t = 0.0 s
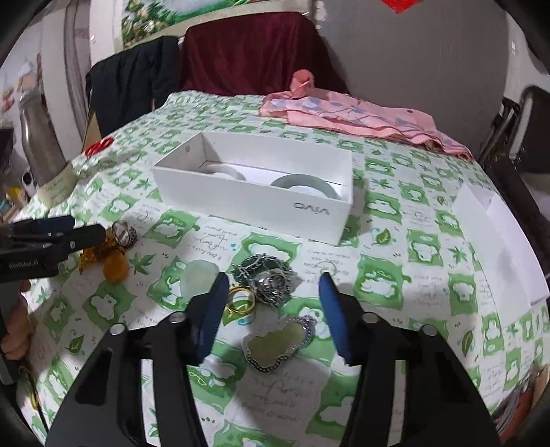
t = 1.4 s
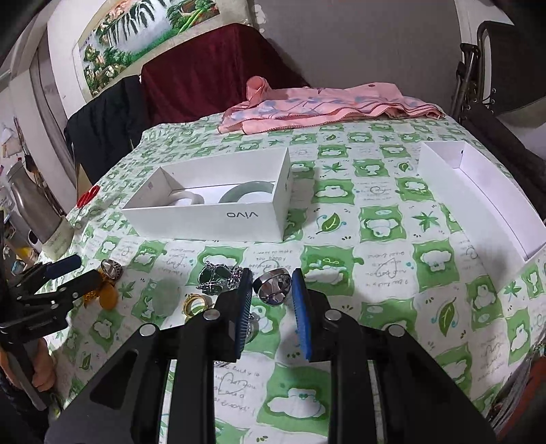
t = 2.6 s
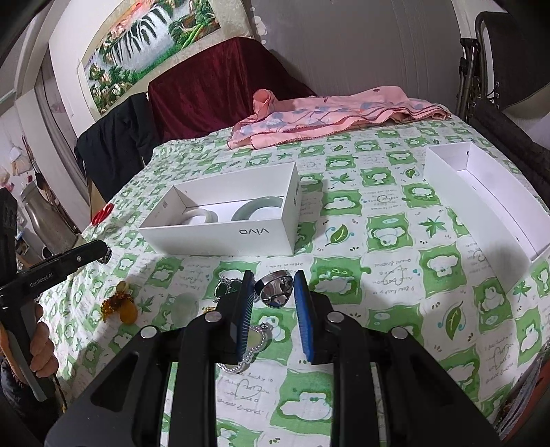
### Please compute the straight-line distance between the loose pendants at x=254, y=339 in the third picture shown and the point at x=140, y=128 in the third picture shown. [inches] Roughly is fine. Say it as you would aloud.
Thirty-eight inches

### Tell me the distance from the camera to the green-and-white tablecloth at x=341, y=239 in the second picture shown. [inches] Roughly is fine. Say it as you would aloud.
Seven inches

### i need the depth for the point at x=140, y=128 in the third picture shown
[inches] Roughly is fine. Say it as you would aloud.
Twenty-nine inches

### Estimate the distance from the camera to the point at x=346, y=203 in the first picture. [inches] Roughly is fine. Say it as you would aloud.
Six inches

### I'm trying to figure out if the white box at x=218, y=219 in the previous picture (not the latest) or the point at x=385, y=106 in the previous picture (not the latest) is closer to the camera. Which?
The white box at x=218, y=219 in the previous picture (not the latest)

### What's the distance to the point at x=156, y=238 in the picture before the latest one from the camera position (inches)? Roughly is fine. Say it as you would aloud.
Nine inches

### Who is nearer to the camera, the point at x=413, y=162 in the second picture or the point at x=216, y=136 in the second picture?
The point at x=413, y=162 in the second picture

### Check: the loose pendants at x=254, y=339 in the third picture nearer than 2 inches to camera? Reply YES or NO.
NO

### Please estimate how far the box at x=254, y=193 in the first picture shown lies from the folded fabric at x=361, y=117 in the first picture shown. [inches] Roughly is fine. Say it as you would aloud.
Fourteen inches

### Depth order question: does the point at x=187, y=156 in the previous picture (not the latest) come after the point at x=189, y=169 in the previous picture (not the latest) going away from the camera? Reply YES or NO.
YES

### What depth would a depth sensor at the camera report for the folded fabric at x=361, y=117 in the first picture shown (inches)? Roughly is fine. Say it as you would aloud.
Fifteen inches

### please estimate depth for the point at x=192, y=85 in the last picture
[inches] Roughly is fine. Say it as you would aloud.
Twenty-one inches

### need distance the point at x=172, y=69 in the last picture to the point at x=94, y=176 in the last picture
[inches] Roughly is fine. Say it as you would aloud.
Twenty-seven inches

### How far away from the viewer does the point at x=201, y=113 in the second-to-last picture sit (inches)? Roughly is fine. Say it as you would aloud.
Twenty-three inches

